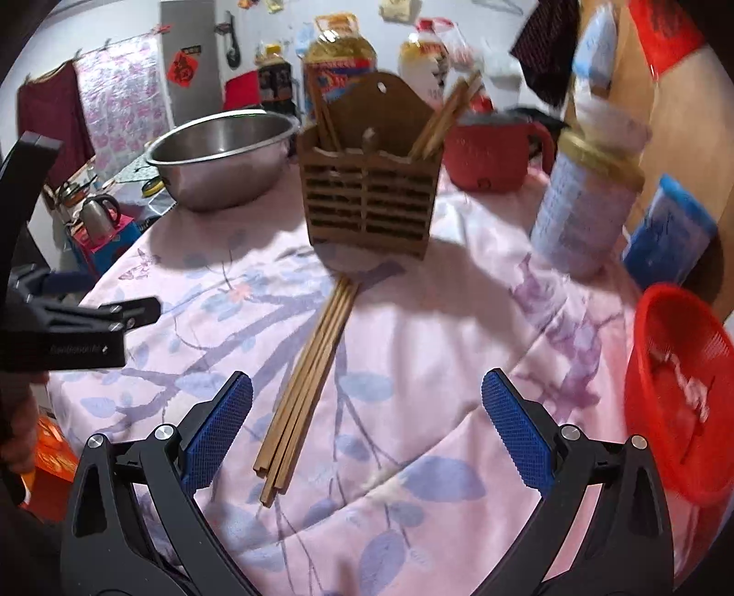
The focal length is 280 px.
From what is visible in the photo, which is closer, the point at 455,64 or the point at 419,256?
the point at 419,256

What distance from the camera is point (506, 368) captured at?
0.734 feet

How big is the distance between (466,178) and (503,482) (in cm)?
42.6

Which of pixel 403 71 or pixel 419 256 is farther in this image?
pixel 403 71

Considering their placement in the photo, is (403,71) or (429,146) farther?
(403,71)

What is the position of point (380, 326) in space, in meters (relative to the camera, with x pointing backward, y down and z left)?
(-0.257, 0.030, -0.012)

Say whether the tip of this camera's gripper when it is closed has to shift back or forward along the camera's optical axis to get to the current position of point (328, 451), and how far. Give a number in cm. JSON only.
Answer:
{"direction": "forward", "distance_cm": 5.0}

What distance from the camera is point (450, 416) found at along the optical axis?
0.644 feet

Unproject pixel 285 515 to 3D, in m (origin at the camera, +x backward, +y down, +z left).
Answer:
(-0.141, 0.151, 0.056)

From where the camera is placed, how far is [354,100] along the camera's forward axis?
10.04 inches

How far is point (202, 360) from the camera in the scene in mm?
224

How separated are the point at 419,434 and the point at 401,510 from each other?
60 mm

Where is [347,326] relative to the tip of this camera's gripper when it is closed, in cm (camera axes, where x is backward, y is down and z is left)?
(-12.7, -0.6, 1.9)

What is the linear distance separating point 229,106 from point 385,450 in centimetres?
313.8

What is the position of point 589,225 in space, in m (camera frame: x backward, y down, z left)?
(-0.257, -0.082, -0.269)

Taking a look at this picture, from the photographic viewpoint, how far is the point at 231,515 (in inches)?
5.32

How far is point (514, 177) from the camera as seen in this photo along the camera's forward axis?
394 millimetres

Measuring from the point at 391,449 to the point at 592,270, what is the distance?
1.122ft

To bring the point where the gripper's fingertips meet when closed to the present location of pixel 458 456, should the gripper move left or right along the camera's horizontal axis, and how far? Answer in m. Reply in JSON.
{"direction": "right", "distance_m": 0.065}

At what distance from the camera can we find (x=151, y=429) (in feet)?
0.556

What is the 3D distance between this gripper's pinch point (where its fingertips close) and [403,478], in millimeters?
102

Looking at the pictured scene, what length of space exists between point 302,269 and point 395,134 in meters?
0.181

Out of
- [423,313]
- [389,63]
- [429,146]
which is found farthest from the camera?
[389,63]

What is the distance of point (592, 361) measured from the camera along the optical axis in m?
0.212

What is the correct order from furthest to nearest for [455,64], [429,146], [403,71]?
[455,64], [403,71], [429,146]

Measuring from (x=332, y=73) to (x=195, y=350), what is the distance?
22.19 inches

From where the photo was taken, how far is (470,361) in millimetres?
229
